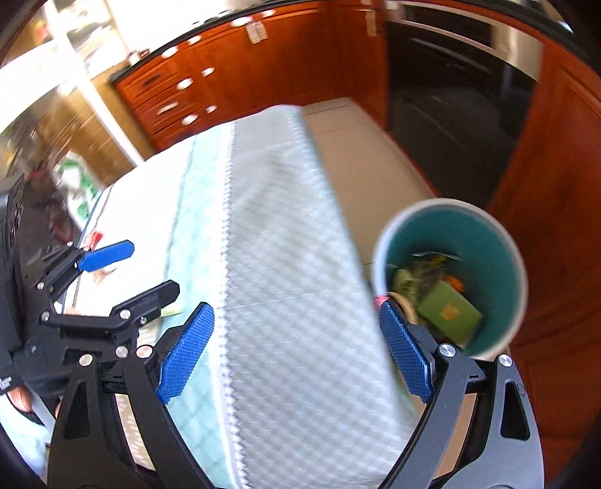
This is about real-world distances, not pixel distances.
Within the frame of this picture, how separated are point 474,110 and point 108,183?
153.1 centimetres

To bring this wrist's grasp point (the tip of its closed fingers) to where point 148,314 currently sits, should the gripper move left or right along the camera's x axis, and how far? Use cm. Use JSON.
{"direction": "left", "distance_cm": 9.9}

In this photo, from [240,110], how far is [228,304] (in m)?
1.30

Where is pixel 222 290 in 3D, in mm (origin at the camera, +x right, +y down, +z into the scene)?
(-80, 51, 235)

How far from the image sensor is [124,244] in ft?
0.57

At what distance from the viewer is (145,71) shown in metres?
0.78

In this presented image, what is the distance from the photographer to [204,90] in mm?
1010

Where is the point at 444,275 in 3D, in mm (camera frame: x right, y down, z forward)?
(295, 66, 391)

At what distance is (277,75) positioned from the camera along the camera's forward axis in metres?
1.03

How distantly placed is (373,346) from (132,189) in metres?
0.54

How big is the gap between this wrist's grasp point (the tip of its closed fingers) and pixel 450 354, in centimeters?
8.6

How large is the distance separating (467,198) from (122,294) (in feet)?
2.72

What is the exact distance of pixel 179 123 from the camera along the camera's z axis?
1132 mm

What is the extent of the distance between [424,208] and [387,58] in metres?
0.72

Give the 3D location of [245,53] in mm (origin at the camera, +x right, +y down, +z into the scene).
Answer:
(-268, -993, 888)

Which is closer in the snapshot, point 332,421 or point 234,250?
point 332,421

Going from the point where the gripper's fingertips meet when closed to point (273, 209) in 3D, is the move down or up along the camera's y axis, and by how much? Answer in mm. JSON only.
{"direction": "up", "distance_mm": 76}

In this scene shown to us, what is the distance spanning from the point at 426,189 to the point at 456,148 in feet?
1.04

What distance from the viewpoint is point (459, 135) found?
0.46 m

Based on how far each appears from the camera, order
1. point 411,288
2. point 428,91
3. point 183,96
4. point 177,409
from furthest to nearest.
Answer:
point 183,96 → point 428,91 → point 411,288 → point 177,409

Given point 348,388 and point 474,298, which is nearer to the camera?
point 348,388

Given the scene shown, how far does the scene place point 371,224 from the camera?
0.81 m

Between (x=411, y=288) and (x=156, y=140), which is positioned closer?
(x=411, y=288)

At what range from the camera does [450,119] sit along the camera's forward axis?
0.47m

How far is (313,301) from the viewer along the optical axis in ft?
0.68

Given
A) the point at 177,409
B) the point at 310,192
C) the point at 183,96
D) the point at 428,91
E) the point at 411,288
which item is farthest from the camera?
the point at 183,96

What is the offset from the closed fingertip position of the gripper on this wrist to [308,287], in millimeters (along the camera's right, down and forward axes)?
(10, 6, 86)
